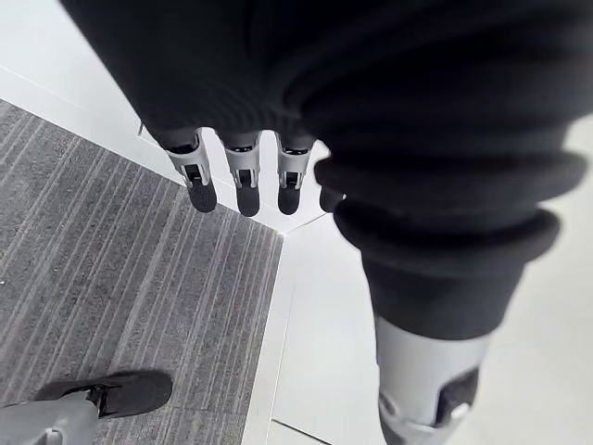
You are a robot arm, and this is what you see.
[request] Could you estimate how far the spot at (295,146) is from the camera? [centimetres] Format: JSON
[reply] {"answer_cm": 12.3}
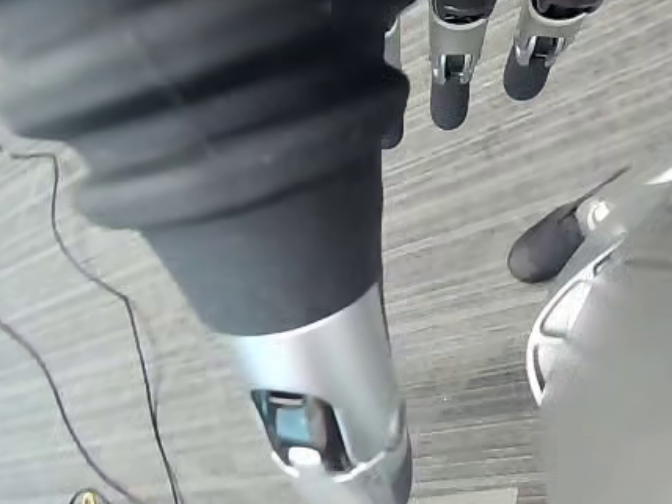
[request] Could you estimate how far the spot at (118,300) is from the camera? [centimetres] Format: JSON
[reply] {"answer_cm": 95.1}
